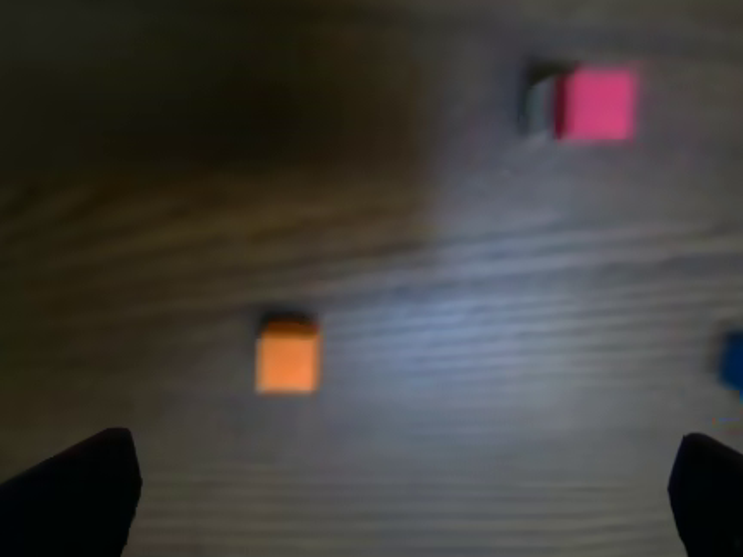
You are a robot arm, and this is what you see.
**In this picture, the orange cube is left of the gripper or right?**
left

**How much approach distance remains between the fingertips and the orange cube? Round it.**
approx. 14 cm

